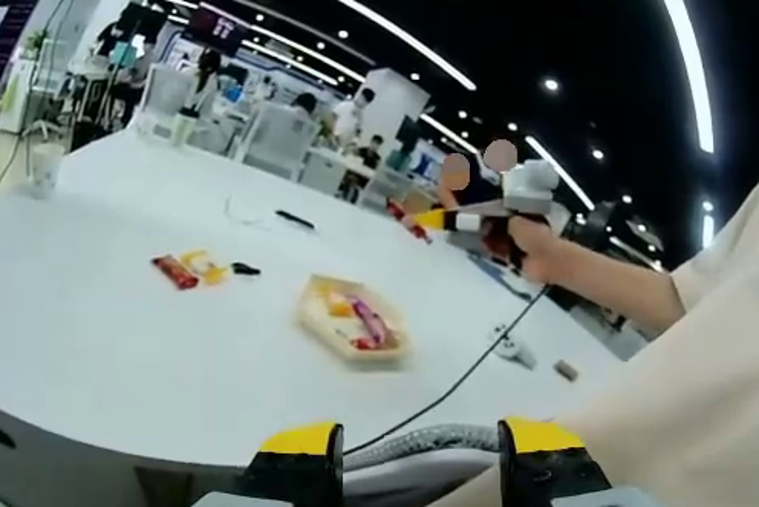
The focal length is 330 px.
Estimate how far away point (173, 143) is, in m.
0.798
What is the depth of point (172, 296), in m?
0.341
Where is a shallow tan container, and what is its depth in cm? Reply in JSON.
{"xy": [314, 322], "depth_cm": 46.5}
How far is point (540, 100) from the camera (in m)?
3.795
